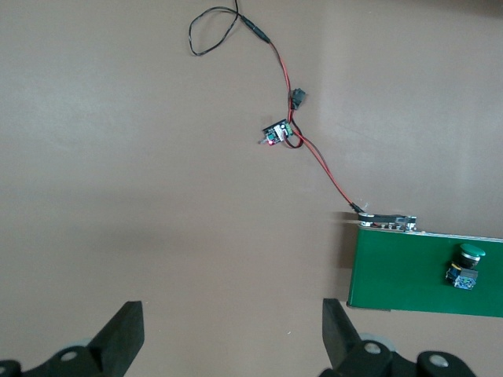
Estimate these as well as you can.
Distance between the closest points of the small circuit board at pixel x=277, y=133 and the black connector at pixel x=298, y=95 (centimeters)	3 cm
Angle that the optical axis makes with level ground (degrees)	84°
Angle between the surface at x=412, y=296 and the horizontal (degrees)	2°
